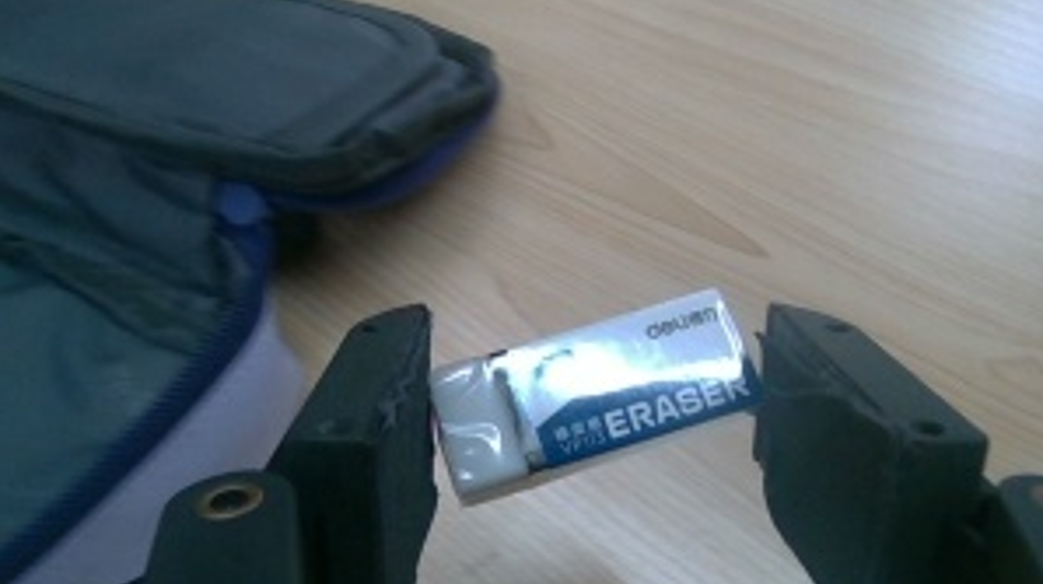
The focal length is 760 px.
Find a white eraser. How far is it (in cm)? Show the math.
Pixel: (596, 393)
Edges: (575, 331), (610, 452)
Size in pixels = √((610 - 575)² + (452 - 331)²) = 126 px
Physical size ≈ 1.7 cm
Distance = focal length × physical size / size in pixels = 760 × 1.7 / 126 = 10.3 cm
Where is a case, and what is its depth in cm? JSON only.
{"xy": [1, 253], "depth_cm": 20.5}
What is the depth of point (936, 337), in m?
0.200
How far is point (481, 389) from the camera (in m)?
0.098
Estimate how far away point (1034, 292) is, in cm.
20.7
